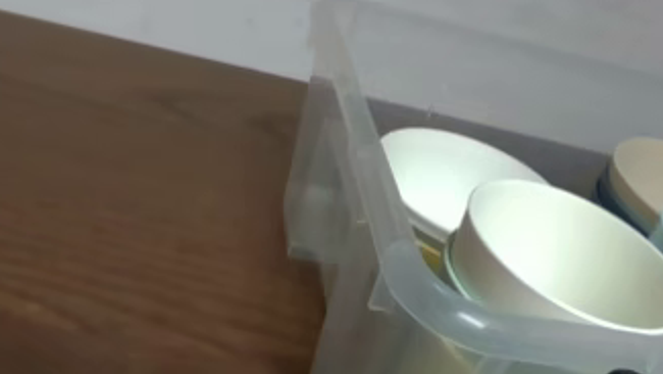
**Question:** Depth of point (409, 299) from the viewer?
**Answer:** 18.4 cm

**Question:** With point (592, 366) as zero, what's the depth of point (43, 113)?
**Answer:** 26.0 cm

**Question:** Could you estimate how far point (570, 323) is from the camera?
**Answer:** 18.9 cm

